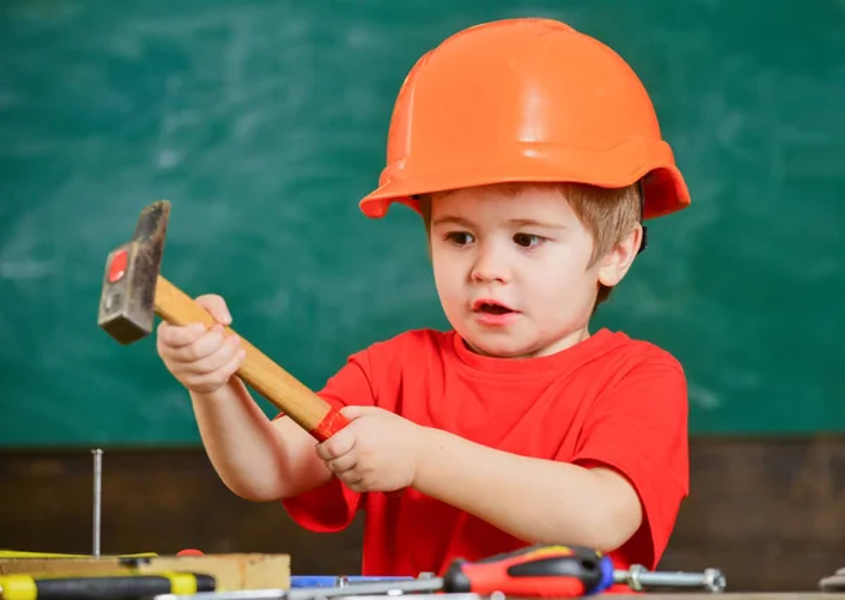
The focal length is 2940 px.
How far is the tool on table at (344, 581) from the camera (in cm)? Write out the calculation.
Opposite edges: (290, 579), (411, 579)
Physical size ~ 8.4 cm
Size in the image = 411 - 290 = 121 px
Distance = focal length * physical size / size in the image = 2940 * 8.4 / 121 = 204.1 cm
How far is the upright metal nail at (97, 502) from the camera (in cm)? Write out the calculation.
Opposite edges: (97, 448), (97, 558)
Physical size ~ 7.9 cm
Size in the image = 558 - 448 = 110 px
Distance = focal length * physical size / size in the image = 2940 * 7.9 / 110 = 211.1 cm
